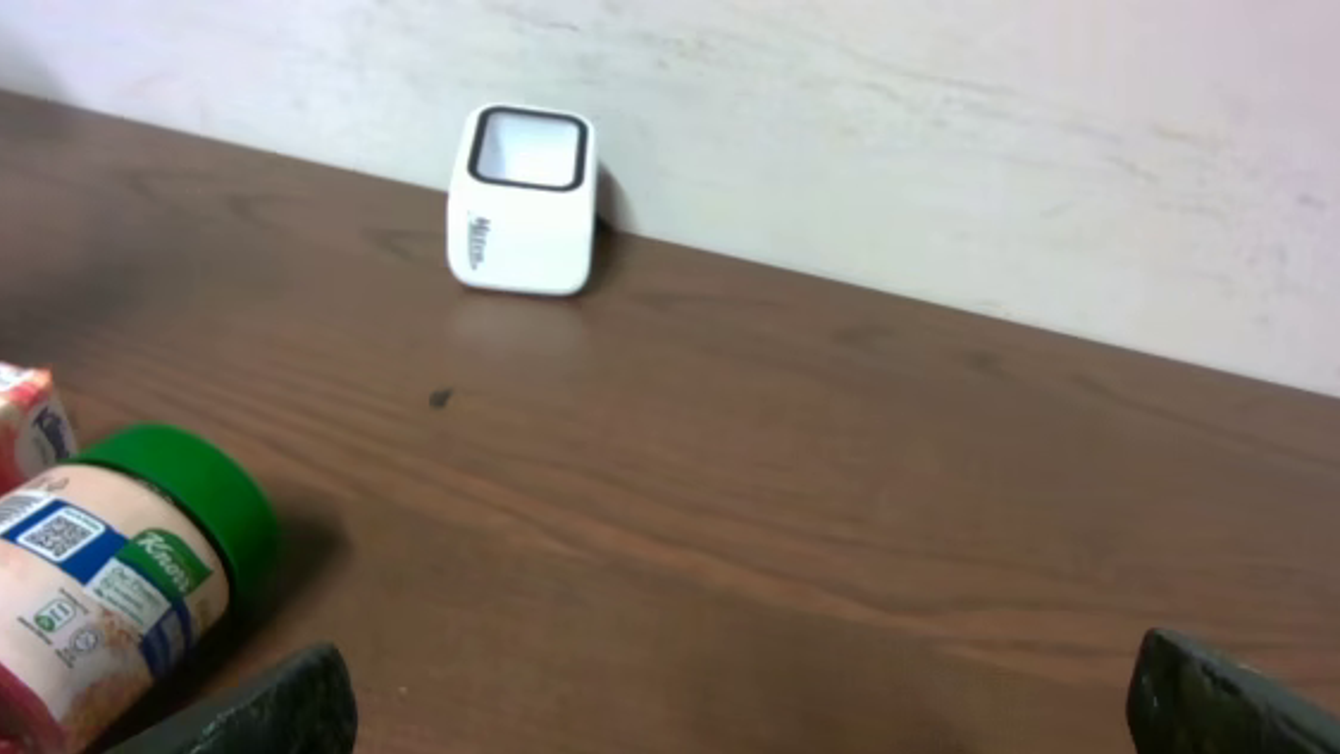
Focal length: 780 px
> Planning a pinch grasp on the small white rounded barcode scanner: how wide is it?
Width-wise, the small white rounded barcode scanner comes in at 86 mm.
> Out of the small white rounded barcode scanner and the jar, which one is the farther away?
Comparing the jar and the small white rounded barcode scanner, the more distant object is the small white rounded barcode scanner.
> The small white rounded barcode scanner at (525, 165) from the jar at (122, 547), distance?
distance from the small white rounded barcode scanner at (525, 165) to the jar at (122, 547) is roughly 348 mm
